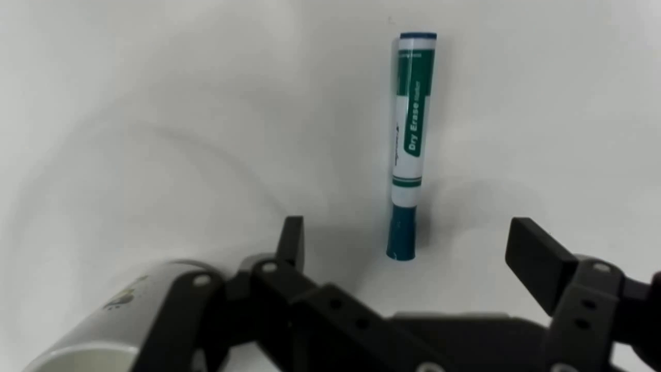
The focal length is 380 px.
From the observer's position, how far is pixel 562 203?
23.1cm

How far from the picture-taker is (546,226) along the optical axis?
9.27 inches

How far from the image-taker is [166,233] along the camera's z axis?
0.750ft

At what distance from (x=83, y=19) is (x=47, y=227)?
0.12 meters

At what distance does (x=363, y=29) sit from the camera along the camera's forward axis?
0.20 meters

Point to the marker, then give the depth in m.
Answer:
(413, 129), 0.195 m

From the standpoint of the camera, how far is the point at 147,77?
0.662 feet

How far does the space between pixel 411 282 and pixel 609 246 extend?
12.7 centimetres

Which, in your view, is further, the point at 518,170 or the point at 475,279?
the point at 475,279

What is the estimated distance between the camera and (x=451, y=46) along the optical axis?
0.664 ft

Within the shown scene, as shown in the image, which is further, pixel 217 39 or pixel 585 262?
pixel 217 39

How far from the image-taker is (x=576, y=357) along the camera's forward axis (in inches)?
2.86

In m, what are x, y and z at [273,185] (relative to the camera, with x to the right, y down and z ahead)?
(-0.035, -0.001, 0.222)

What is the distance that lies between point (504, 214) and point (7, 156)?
0.29 meters

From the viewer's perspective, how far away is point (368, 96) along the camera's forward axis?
8.21 inches

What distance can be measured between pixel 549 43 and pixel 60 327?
341 millimetres

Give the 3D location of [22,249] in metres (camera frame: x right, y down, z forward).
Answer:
(-0.188, 0.037, 0.229)

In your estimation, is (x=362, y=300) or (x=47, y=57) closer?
(x=47, y=57)
